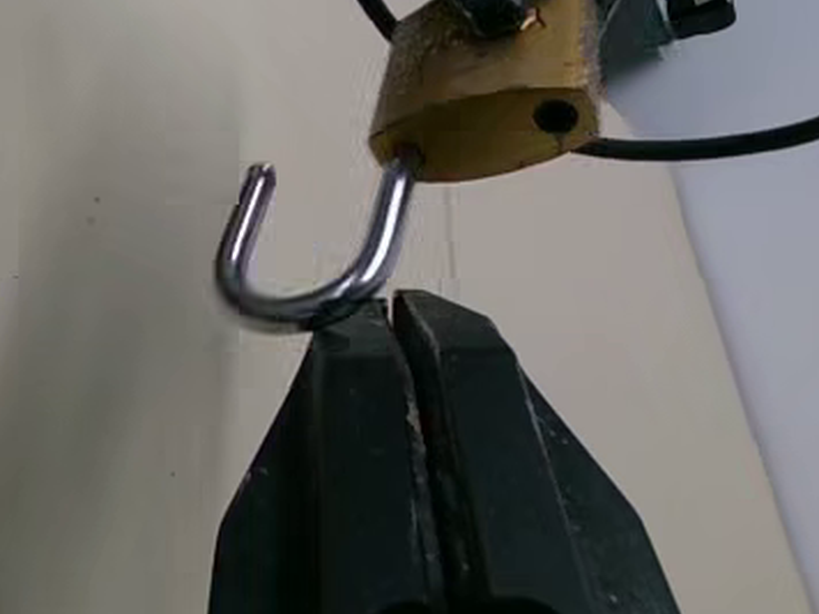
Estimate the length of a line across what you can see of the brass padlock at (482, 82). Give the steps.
Real size: about 2.9 cm
Endpoints: (374, 111), (597, 52)
Size in pixels = sqrt((597 - 374)^2 + (111 - 52)^2) = 231 px
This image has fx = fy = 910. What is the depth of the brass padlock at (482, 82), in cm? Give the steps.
Distance = focal length * real size / size in pixels = 910 * 2.9 / 231 = 11.4 cm
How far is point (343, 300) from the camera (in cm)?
9.3
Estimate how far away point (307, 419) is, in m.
0.074
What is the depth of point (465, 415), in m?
0.070
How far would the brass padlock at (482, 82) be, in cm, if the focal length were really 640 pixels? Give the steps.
Distance = focal length * real size / size in pixels = 640 * 2.9 / 231 = 8.0 cm
